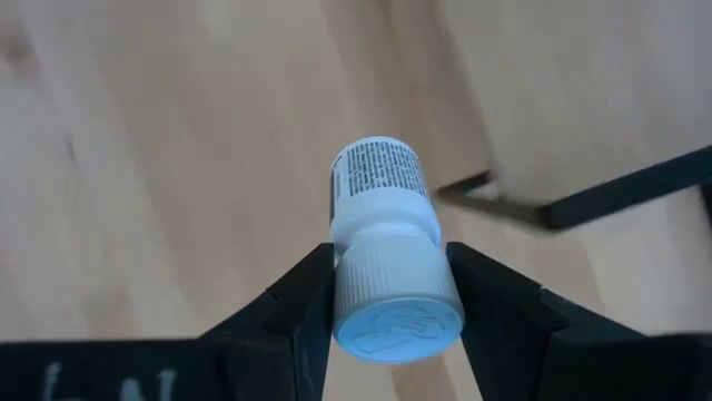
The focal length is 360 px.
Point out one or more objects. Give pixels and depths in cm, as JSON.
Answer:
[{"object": "black shelf post", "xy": [623, 184], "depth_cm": 11.3}, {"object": "white medicine bottle", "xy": [378, 184], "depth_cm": 10.4}]

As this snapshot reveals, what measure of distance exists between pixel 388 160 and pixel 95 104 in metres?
0.30

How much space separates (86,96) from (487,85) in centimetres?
31.9

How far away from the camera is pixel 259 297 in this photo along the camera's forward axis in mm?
71

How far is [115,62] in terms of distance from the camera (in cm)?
29.5

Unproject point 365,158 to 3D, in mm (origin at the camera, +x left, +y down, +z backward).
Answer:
(-4, -13, -114)

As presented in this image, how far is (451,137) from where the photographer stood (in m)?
0.29

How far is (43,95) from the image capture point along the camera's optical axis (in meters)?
0.30

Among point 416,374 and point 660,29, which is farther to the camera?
point 416,374

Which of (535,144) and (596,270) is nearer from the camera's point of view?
(535,144)

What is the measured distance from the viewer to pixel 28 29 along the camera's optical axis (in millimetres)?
296

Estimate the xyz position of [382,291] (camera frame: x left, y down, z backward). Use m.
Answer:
(-0.007, 0.019, -0.076)

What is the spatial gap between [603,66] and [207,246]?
28.7cm

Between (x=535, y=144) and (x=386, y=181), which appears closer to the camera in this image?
(x=386, y=181)

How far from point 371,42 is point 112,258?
0.28m

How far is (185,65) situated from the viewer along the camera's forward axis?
0.961ft

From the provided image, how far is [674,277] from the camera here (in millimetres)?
284

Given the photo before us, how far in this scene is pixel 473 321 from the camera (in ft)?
0.27
